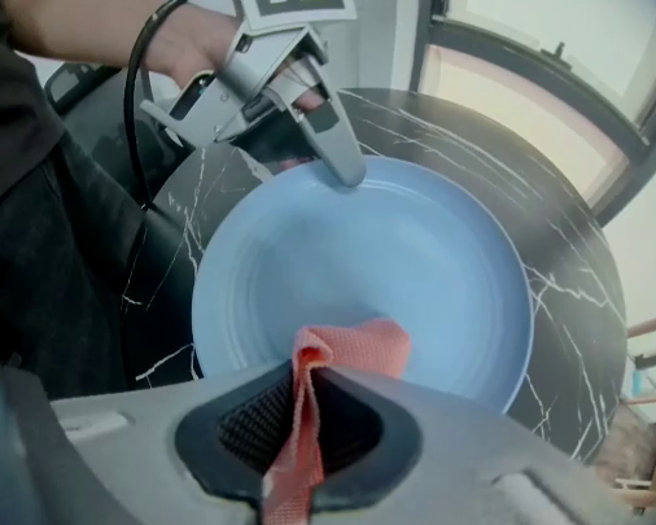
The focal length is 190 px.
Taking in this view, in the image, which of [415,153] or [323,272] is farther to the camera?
[415,153]

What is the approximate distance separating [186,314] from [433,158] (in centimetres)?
34.5

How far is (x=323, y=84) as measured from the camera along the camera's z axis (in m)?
0.104

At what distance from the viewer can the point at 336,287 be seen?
148mm

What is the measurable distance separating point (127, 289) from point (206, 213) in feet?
0.420

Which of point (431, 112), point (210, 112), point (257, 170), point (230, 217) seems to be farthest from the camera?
point (431, 112)

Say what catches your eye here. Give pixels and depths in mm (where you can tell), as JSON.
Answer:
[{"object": "blue plate", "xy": [406, 267], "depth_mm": 153}, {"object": "pink cloth", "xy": [348, 350]}]

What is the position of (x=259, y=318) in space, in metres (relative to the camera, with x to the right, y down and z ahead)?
(-0.050, 0.042, 0.136)

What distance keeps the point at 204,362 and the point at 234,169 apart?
0.800ft

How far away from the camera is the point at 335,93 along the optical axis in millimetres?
110

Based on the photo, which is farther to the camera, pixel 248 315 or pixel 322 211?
pixel 322 211

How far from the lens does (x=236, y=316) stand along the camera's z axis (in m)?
0.131

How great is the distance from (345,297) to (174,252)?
183mm

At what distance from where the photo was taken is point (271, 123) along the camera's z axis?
0.139 metres

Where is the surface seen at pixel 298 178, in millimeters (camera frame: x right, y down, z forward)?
(-26, -79, 172)

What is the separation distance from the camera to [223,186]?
221mm

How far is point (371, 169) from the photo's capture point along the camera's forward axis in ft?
0.593

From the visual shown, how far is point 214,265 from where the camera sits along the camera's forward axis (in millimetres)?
142
